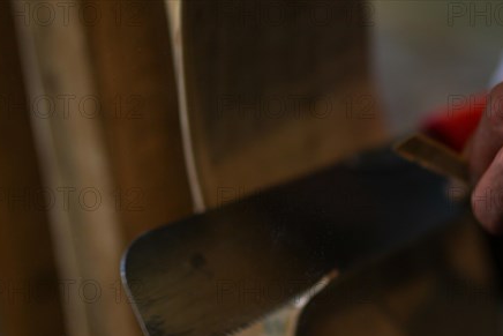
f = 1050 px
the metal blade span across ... 0.047 m.
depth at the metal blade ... 0.429 m.
